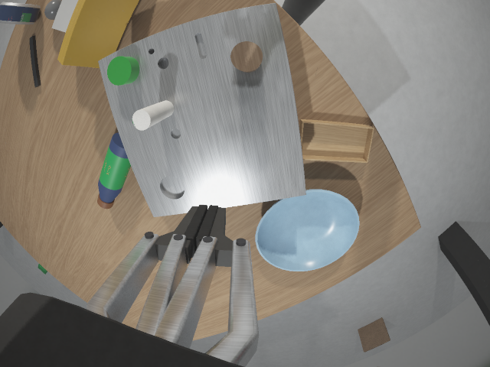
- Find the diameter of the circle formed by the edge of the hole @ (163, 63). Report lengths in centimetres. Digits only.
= 1.2
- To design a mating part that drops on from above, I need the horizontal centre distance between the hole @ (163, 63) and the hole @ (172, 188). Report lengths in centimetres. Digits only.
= 13.5
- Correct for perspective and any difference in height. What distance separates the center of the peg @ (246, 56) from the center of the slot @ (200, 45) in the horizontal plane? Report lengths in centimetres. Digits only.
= 4.6
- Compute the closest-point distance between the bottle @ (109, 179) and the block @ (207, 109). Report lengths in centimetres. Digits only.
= 1.9
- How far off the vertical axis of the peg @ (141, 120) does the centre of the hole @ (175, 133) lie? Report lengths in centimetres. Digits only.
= 2.8
